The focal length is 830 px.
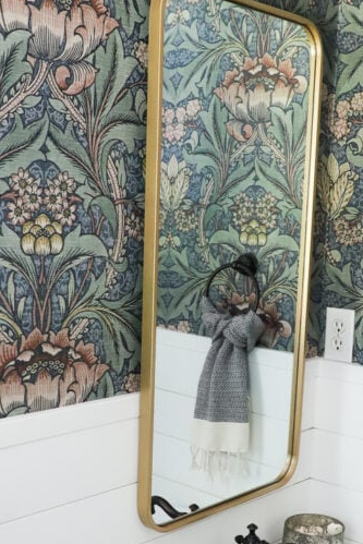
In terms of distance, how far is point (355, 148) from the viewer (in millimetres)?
1882

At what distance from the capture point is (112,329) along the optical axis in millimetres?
1448

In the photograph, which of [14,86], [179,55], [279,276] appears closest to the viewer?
[14,86]

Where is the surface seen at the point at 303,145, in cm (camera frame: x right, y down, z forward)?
(26, -27, 182)

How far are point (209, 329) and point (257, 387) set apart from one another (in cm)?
21

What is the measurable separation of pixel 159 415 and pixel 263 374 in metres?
0.32

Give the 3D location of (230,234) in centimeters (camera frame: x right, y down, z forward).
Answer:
(10, -7, 165)

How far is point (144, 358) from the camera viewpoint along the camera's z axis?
1476 mm

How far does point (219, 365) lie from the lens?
1.64 metres

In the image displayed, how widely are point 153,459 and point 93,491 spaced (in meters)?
0.14

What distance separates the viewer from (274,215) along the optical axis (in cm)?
176

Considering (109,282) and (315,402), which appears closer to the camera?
(109,282)

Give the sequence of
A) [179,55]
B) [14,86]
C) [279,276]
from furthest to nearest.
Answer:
1. [279,276]
2. [179,55]
3. [14,86]

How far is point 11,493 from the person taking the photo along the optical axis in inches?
51.0

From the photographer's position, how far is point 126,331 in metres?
1.47

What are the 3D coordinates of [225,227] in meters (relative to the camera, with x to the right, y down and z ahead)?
(0.08, -0.08, 1.63)

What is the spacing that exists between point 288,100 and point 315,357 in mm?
586

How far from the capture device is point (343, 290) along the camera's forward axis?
1.91 metres

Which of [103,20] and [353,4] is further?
[353,4]

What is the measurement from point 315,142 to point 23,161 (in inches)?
30.2

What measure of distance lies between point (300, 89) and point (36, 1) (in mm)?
691

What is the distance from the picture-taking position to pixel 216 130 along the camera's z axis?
5.24 feet

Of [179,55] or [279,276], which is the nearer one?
[179,55]
